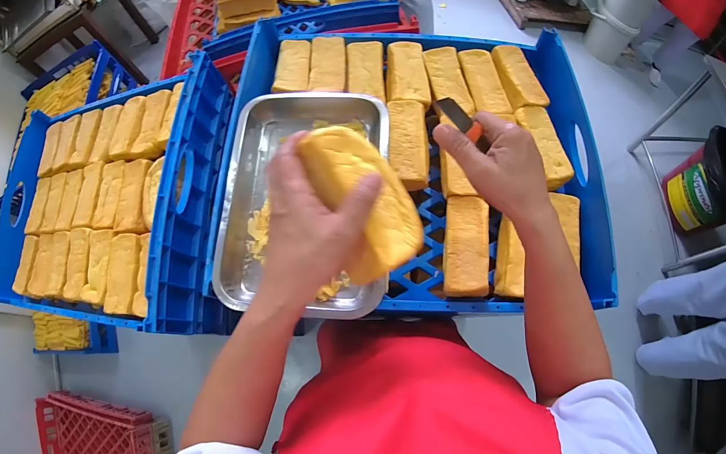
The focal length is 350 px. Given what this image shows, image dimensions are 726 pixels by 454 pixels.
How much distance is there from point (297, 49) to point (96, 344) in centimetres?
148.7

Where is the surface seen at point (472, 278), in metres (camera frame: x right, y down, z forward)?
(0.141, 0.064, 0.429)

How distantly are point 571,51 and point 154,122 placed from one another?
8.734ft

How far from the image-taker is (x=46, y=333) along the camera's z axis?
1.09 metres

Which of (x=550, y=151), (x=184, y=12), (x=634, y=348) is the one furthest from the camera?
(x=634, y=348)

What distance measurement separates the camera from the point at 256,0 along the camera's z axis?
679 millimetres

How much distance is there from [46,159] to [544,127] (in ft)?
3.36

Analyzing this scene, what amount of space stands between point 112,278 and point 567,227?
71.9cm

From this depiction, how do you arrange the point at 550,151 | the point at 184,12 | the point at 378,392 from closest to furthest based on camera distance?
1. the point at 378,392
2. the point at 550,151
3. the point at 184,12

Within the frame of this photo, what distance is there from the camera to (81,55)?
4.150 feet

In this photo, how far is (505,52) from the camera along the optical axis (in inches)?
21.33

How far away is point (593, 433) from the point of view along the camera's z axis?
8.18 inches

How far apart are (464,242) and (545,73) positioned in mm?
399

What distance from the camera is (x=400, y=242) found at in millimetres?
302

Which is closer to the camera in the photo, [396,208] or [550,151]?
[396,208]

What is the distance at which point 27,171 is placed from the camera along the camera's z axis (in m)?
0.52

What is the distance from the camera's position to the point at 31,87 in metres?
1.16

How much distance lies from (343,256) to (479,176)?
142mm

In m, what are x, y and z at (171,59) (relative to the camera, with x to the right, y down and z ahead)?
(-0.517, -0.480, 0.784)

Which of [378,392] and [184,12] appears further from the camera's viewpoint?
[184,12]

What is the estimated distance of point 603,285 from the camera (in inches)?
14.98

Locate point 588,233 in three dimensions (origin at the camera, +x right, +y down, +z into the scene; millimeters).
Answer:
(332, 2, 434)
